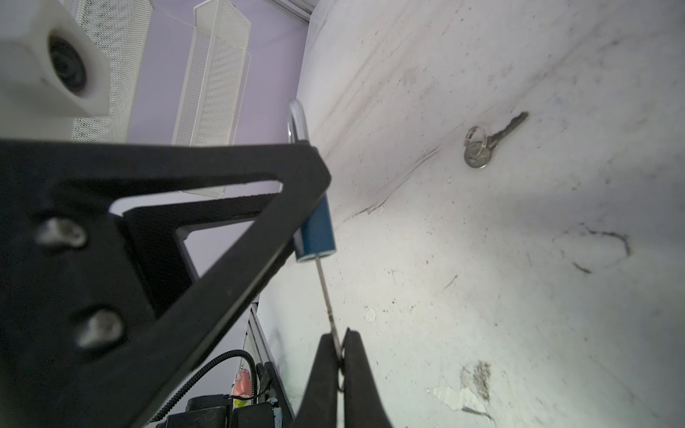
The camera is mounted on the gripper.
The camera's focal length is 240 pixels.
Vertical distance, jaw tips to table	10 cm
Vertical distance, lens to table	15 cm
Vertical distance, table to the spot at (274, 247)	13 cm
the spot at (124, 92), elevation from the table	30 cm
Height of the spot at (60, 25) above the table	21 cm
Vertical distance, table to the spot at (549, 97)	0 cm
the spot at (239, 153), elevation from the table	15 cm
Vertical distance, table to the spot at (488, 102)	0 cm
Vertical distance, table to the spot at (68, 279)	17 cm
